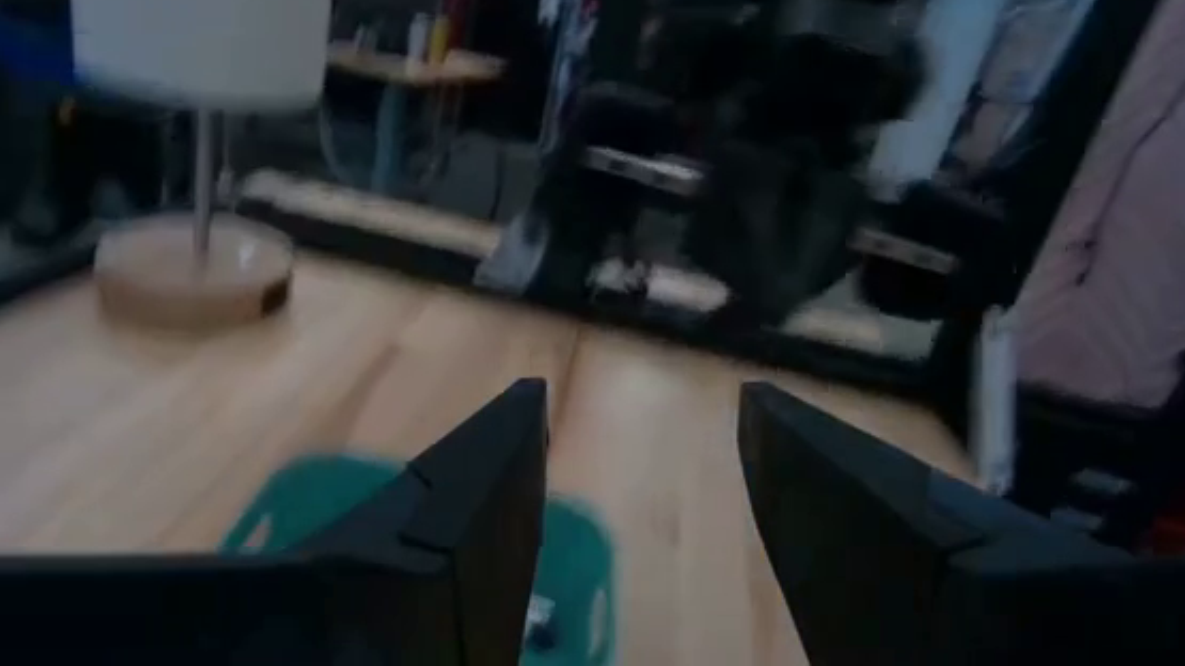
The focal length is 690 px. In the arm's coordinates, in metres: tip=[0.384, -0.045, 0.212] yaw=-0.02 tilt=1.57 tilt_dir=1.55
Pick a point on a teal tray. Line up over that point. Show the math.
Teal tray: pixel (306, 506)
Spot straight below the gripper: below the picture
Error right in the picture ≈ -0.094 m
Error up in the picture ≈ 0.167 m
Picture right, in the arm's axes = (cos(yaw), sin(yaw)) = (cos(-0.02), sin(-0.02)) = (1.000, -0.020)
Picture up, in the arm's axes = (-sin(yaw), cos(yaw)) = (0.020, 1.000)
Move = error right × picture right + error up × picture up = -0.094 × (1.000, -0.020) + 0.167 × (0.020, 1.000) = (-0.091, 0.169) m
Goal = tip + move = (0.384, -0.045) + (-0.091, 0.169) = (0.293, 0.124) m
Distance to move = √((-0.091)² + 0.169²) = 0.192 m
Lined up before the move (within 0.02 m)? 0.192 ≥ 0.02, so no
